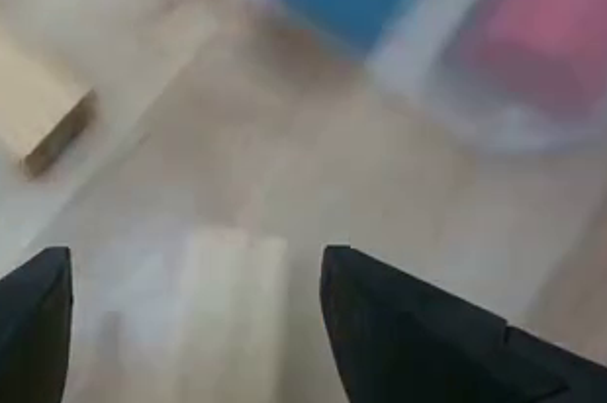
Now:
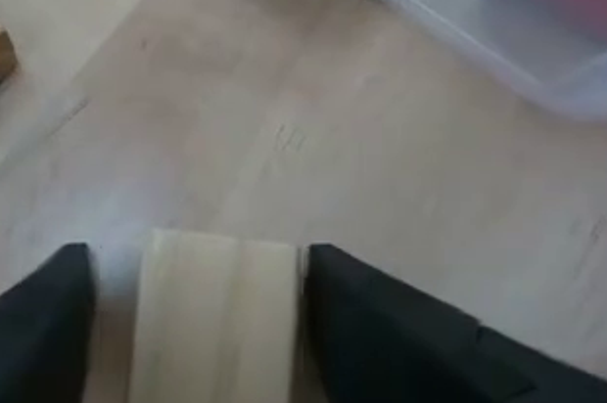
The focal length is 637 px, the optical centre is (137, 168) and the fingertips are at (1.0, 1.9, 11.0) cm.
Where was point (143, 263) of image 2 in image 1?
[184, 256]
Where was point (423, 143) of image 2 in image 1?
[389, 170]
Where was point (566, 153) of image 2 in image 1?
[491, 179]
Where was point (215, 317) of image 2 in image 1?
[228, 301]
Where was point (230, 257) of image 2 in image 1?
[242, 251]
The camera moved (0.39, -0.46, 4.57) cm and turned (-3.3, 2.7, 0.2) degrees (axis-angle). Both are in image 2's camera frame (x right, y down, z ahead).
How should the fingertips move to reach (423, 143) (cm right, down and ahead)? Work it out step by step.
Match in image 1: (389, 170)
Lens distortion: small
Corrected for the turn = (389, 170) rotated by (3.3, -2.7, -0.2) degrees = (355, 133)
Parallax in x = 355 - 423 = -68 px
Pixels from centre = 355 - 137 = 218 px
Depth = (focal length * move right - pixels from centre * move ahead) / parallax = (637 * 0.39 - 218 * 4.57) / (-68) = (248.43 - 996.26) / (-68) = -747.83 / (-68) = 11.0 cm
Right of the camera = (x - centre x) * depth / focal length = (423 - 137) * 11.0 / 637 = 4.9 cm
Down from the camera = (y - centre y) * depth / focal length = (143 - 168) * 11.0 / 637 = -0.4 cm
Offset = (right, down, depth) - fingertips = (4.9, -0.4, 11.0) - (1.0, 1.9, 11.0) = (3.9, -2.3, 0.0) cm
Is that point where the fingertips would close? no
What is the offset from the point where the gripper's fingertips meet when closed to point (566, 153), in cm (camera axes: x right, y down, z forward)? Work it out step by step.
Match in image 1: (491, 179)
Lens distortion: small
Corrected for the turn = (491, 179) rotated by (3.3, -2.7, -0.2) degrees = (453, 141)
Parallax in x = 453 - 566 = -113 px
Pixels from centre = 453 - 137 = 316 px
Depth = (focal length * move right - pixels from centre * move ahead) / parallax = (637 * 0.39 - 316 * 4.57) / (-113) = (248.43 - 1444.12) / (-113) = -1195.69 / (-113) = 10.6 cm
Right of the camera = (x - centre x) * depth / focal length = (566 - 137) * 10.6 / 637 = 7.1 cm
Down from the camera = (y - centre y) * depth / focal length = (153 - 168) * 10.6 / 637 = -0.2 cm
Offset = (right, down, depth) - fingertips = (7.1, -0.2, 10.6) - (1.0, 1.9, 11.0) = (6.1, -2.1, -0.4) cm
Is that point where the fingertips would close? no
